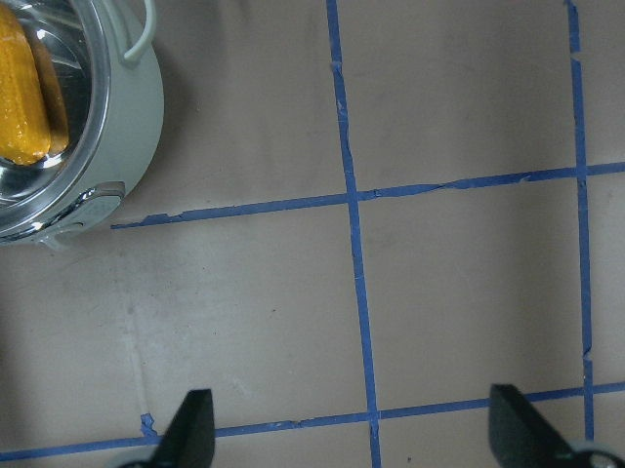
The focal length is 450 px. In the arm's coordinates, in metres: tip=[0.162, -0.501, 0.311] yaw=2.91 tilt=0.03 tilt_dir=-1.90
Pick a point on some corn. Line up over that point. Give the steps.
Corn: at (24, 127)
Where the gripper would land: (326, 270)
Gap right in the picture: about -0.247 m
Gap up in the picture: about 0.137 m
Picture right, in the arm's axes = (cos(yaw), sin(yaw)) = (cos(2.91), sin(2.91)) = (-0.973, 0.230)
Picture up, in the arm's axes = (-sin(yaw), cos(yaw)) = (-0.230, -0.973)
Move = gap right * picture right + gap up * picture up = -0.247 * (-0.973, 0.230) + 0.137 * (-0.230, -0.973) = (0.209, -0.190) m
New position = tip + move = (0.162, -0.501) + (0.209, -0.190) = (0.371, -0.691) m
Distance to move = sqrt(0.209^2 + (-0.190)^2) = 0.282 m
Lined up before moving (within 0.02 m)? 0.282 >= 0.02, so no
